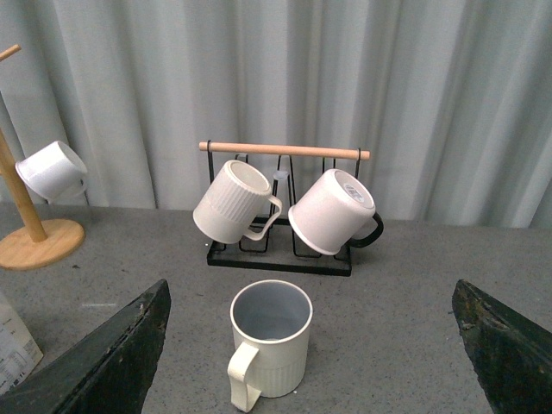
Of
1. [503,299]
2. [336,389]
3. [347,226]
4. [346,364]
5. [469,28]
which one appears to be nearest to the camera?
[336,389]

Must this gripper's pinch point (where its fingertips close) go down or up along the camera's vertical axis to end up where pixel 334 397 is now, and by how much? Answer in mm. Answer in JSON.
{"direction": "down", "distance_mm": 174}

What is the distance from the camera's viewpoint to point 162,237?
0.61 m

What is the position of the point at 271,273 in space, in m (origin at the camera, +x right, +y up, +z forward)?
(-0.008, -0.097, 0.530)

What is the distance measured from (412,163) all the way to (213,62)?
1.278ft

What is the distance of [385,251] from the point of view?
58.4cm

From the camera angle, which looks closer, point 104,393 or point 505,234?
point 104,393

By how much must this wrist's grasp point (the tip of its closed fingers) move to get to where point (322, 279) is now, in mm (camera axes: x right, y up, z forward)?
(61, -80, 419)

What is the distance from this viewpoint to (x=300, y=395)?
36.4 cm

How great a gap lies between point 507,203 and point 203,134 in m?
0.59

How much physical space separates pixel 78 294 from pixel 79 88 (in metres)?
0.33

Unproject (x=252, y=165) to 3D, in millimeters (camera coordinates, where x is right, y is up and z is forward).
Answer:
(-39, 74, 554)

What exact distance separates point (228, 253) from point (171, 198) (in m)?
0.21

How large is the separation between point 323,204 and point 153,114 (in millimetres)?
368

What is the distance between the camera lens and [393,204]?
683 millimetres

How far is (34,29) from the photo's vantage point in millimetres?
548

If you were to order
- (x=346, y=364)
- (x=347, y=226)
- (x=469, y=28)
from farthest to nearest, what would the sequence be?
(x=469, y=28) → (x=347, y=226) → (x=346, y=364)

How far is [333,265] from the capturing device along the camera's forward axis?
0.54m

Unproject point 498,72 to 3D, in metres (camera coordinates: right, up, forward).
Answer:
(0.357, 0.223, 0.548)

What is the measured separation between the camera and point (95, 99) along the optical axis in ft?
1.86

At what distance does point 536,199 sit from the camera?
0.63 meters

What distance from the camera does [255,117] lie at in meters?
0.61

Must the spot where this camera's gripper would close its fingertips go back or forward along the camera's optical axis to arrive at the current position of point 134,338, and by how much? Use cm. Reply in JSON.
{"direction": "back", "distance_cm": 2.3}

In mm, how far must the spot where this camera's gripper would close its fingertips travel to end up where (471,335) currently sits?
46

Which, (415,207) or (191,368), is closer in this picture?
(191,368)

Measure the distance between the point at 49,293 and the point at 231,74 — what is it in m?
0.43

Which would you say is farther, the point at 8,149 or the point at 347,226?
the point at 8,149
